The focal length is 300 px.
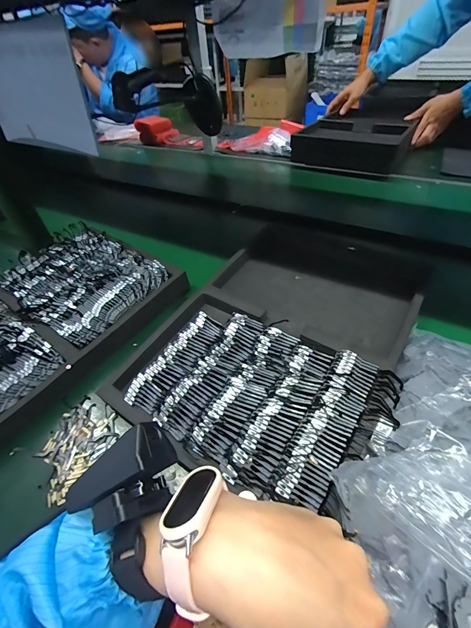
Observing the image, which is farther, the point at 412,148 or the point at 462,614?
the point at 412,148

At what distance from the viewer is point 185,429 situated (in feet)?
1.08

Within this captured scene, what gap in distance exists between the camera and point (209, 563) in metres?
0.14

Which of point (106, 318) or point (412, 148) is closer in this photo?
point (106, 318)

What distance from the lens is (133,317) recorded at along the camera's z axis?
1.514ft

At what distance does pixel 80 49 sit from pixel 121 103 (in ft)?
3.49

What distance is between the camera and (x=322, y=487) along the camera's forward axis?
0.28m

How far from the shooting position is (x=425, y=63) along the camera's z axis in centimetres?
205.4

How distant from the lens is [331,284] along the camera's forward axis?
1.643 feet

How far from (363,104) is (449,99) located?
28.8cm

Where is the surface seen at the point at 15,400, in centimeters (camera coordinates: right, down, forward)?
(-28.5, 11.1, 38.4)

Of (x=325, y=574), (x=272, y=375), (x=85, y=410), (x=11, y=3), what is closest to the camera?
(x=325, y=574)

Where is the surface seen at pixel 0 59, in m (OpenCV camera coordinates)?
(-0.565, -0.611, 0.715)

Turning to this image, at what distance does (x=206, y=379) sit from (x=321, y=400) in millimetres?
136

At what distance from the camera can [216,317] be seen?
487mm

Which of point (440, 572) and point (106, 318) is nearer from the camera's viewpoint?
point (440, 572)

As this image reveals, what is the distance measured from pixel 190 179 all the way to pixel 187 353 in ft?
3.04

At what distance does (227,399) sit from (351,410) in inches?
5.27

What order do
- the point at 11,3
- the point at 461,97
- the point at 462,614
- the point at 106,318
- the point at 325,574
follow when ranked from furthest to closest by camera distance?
the point at 461,97 > the point at 11,3 > the point at 106,318 > the point at 462,614 > the point at 325,574

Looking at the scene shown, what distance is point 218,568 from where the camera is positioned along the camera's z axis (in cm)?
14.1

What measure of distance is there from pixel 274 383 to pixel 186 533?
222mm

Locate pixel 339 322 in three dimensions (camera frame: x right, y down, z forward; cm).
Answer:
(15.3, 1.3, 43.5)

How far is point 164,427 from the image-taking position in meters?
0.33
